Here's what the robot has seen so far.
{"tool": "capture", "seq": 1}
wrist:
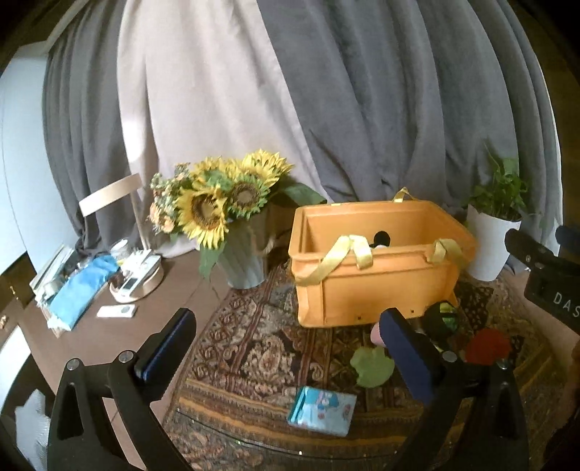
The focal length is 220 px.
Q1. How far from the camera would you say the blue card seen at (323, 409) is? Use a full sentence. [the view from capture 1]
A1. Relative to the camera, the blue card seen at (323, 409) sits at a depth of 20.3 centimetres.

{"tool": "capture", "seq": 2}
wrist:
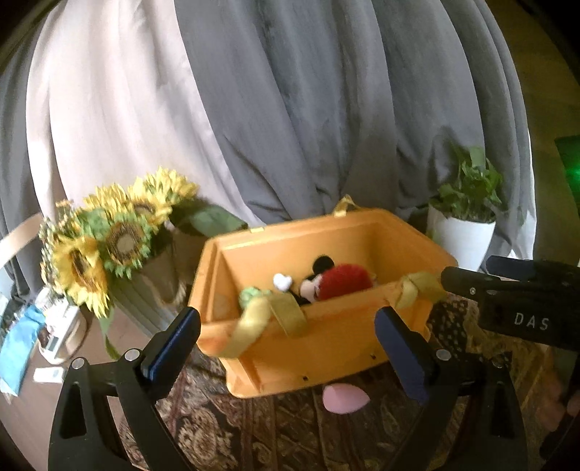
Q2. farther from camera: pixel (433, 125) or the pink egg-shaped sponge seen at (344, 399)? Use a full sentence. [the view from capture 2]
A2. Between the pink egg-shaped sponge seen at (344, 399) and pixel (433, 125), the one that lies farther from the camera is pixel (433, 125).

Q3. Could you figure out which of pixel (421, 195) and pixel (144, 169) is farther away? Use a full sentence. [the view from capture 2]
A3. Seen from the camera, of pixel (421, 195) and pixel (144, 169) the further one is pixel (421, 195).

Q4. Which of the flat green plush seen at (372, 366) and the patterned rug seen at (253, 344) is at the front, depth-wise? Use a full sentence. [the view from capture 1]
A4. The nearer to the camera, of the flat green plush seen at (372, 366) and the patterned rug seen at (253, 344), is the flat green plush.

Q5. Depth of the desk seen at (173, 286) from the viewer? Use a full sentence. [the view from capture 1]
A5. The desk seen at (173, 286) appears at a camera distance of 50.9 centimetres.

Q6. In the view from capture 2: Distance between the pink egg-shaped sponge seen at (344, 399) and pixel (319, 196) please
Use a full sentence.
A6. The direct distance between the pink egg-shaped sponge seen at (344, 399) and pixel (319, 196) works out to 34.6 centimetres.

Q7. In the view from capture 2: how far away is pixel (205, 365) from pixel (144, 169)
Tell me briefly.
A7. Between pixel (144, 169) and pixel (205, 365), the distance is 36.5 centimetres.

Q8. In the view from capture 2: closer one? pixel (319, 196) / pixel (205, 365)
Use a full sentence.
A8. Looking at pixel (319, 196) and pixel (205, 365), the camera sits closer to pixel (205, 365).

